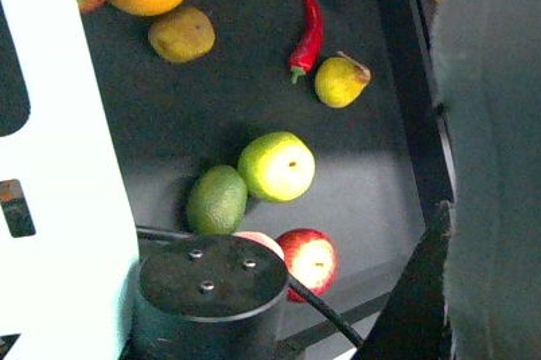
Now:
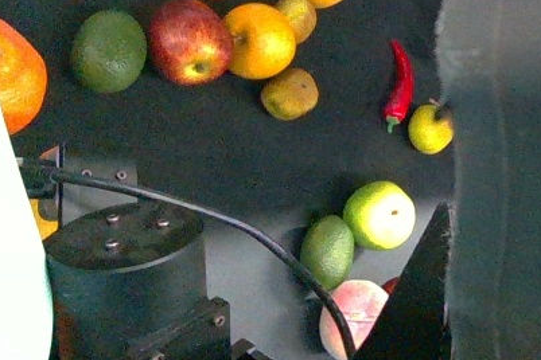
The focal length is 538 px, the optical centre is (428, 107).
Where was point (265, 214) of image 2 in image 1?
[151, 161]
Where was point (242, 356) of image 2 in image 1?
moved
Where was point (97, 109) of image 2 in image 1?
out of view
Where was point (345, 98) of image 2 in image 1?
[245, 44]
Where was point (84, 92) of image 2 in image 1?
out of view
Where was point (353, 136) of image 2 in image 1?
[253, 84]
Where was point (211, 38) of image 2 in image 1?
out of view
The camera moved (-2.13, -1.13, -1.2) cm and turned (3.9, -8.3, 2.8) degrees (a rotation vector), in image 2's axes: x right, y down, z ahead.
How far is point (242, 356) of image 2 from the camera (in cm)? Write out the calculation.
In image 1: it moved, so can't triangulate
Depth ≈ 24.3 cm
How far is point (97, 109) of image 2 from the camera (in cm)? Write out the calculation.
In image 1: out of view, so can't triangulate
Depth ≈ 46.4 cm
